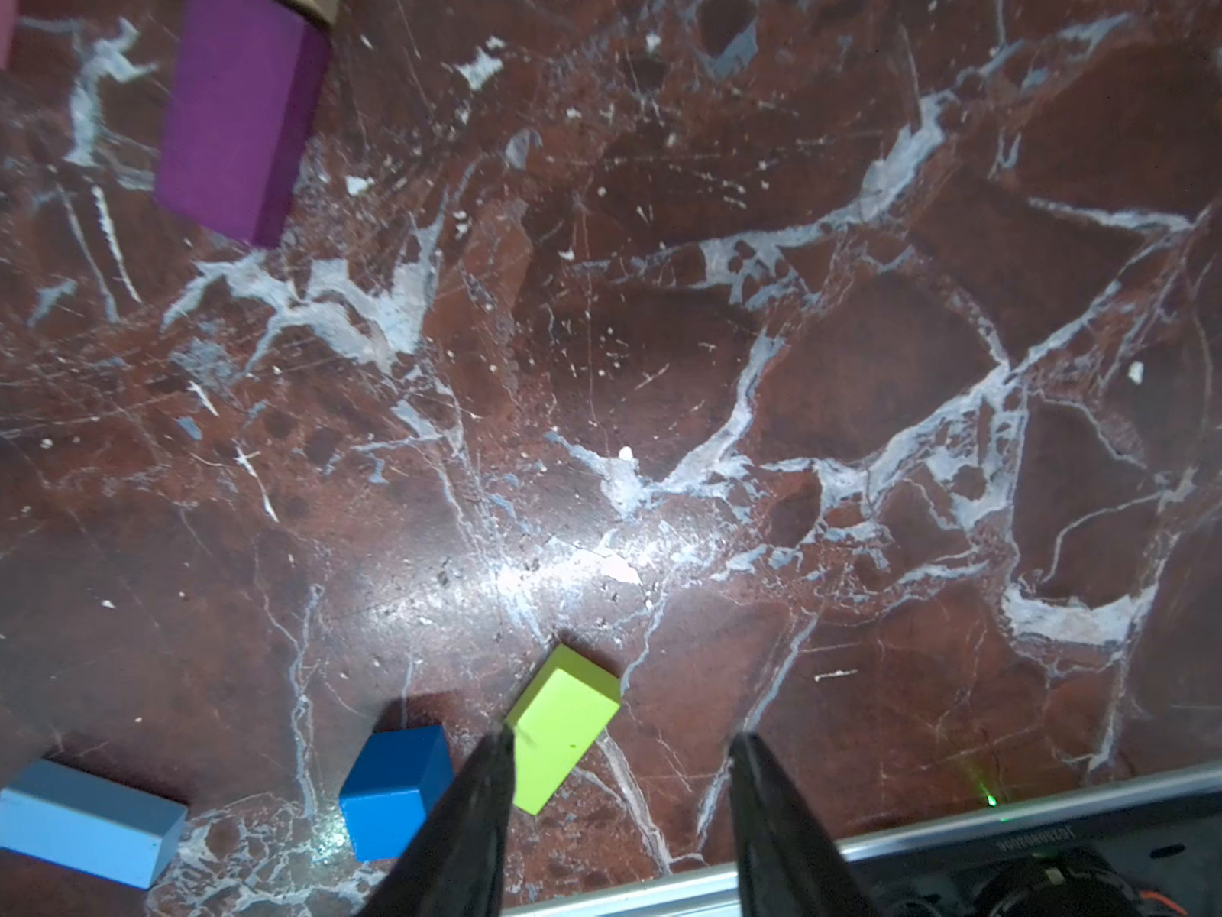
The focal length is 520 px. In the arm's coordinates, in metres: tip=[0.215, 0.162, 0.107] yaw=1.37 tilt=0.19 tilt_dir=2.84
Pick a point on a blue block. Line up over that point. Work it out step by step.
Blue block: at (71, 819)
Where the gripper would land: (619, 522)
Error right in the picture ≈ -0.216 m
Error up in the picture ≈ -0.110 m
Picture right, in the arm's axes = (cos(yaw), sin(yaw)) = (cos(1.37), sin(1.37)) = (0.199, 0.980)
Picture up, in the arm's axes = (-sin(yaw), cos(yaw)) = (-0.980, 0.199)
Move = error right · picture right + error up · picture up = -0.216 · (0.199, 0.980) + (-0.110) · (-0.980, 0.199) = (0.065, -0.234) m
New position = tip + move = (0.215, 0.162) + (0.065, -0.234) = (0.280, -0.072) m
Distance to move = √(0.065² + (-0.234)²) = 0.243 m
Lined up to begin with (within 0.02 m)? 0.243 ≥ 0.02, so no
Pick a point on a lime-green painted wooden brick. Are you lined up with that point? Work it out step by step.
Lime-green painted wooden brick: at (565, 708)
Where the gripper would land: (619, 522)
Error right in the picture ≈ -0.020 m
Error up in the picture ≈ -0.065 m
Picture right, in the arm's axes = (cos(yaw), sin(yaw)) = (cos(1.37), sin(1.37)) = (0.199, 0.980)
Picture up, in the arm's axes = (-sin(yaw), cos(yaw)) = (-0.980, 0.199)
Move = error right · picture right + error up · picture up = -0.020 · (0.199, 0.980) + (-0.065) · (-0.980, 0.199) = (0.060, -0.033) m
New position = tip + move = (0.215, 0.162) + (0.060, -0.033) = (0.275, 0.129) m
Distance to move = √(0.060² + (-0.033)²) = 0.068 m
Lined up (within 0.02 m)? 0.068 ≥ 0.02, so no
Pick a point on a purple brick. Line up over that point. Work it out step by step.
Purple brick: at (254, 52)
Where the gripper would land: (619, 522)
Error right in the picture ≈ -0.101 m
Error up in the picture ≈ 0.137 m
Picture right, in the arm's axes = (cos(yaw), sin(yaw)) = (cos(1.37), sin(1.37)) = (0.199, 0.980)
Picture up, in the arm's axes = (-sin(yaw), cos(yaw)) = (-0.980, 0.199)
Move = error right · picture right + error up · picture up = -0.101 · (0.199, 0.980) + 0.137 · (-0.980, 0.199) = (-0.154, -0.072) m
New position = tip + move = (0.215, 0.162) + (-0.154, -0.072) = (0.061, 0.090) m
Distance to move = √((-0.154)² + (-0.072)²) = 0.170 m
Lined up to begin with (within 0.02 m)? 0.170 ≥ 0.02, so no
